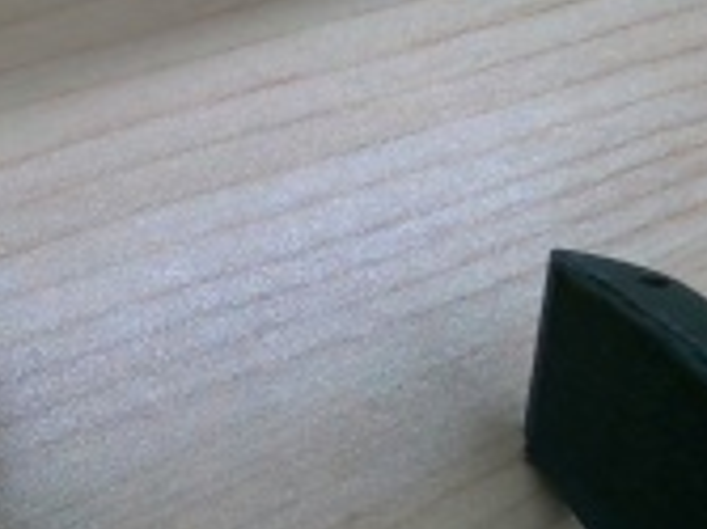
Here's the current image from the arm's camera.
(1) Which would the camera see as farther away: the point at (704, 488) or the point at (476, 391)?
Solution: The point at (476, 391).
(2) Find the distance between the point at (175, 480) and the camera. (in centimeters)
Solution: About 10.2 cm.
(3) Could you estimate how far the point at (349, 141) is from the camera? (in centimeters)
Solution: About 12.9 cm.
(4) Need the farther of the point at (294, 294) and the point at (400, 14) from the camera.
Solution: The point at (400, 14).
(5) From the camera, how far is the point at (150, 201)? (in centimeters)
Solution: About 11.8 cm.
